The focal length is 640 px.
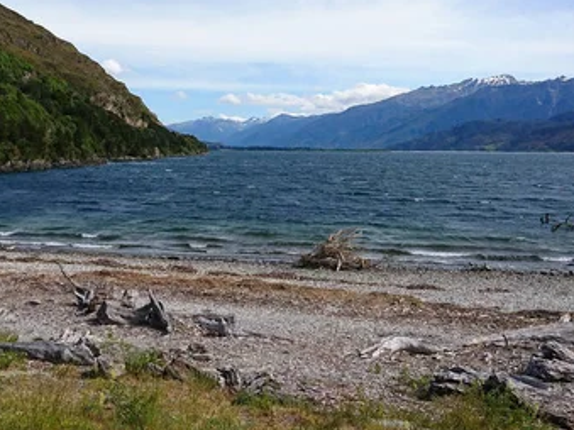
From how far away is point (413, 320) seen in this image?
81.8 ft

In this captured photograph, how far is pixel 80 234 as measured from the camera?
5146 centimetres

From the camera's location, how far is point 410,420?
12.9m

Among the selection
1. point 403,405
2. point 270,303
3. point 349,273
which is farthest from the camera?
point 349,273

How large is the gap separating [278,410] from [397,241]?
130 ft

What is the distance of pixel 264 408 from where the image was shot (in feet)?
42.2

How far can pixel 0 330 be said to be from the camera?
716 inches

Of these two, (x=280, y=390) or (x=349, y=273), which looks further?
(x=349, y=273)

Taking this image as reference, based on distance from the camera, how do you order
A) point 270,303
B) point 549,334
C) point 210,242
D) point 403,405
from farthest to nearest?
point 210,242
point 270,303
point 549,334
point 403,405

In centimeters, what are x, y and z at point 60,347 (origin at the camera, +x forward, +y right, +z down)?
(1542, -563, 331)

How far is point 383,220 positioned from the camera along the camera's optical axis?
6239 cm

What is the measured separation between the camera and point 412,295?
3156cm

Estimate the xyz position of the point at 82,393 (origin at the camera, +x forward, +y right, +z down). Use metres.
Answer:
(12.50, -4.09, 3.57)

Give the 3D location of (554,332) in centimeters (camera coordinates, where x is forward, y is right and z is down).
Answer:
(2214, 846, 373)

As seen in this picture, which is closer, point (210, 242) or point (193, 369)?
point (193, 369)

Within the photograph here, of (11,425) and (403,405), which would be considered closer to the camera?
(11,425)

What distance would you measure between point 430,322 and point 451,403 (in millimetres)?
10899

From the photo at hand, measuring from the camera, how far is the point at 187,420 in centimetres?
1092

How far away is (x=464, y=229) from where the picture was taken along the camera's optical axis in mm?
58509

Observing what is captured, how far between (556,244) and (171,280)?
34.4m

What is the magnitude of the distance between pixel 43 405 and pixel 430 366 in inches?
422

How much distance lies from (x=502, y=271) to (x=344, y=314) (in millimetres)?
18397

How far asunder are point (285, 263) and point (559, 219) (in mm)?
39203
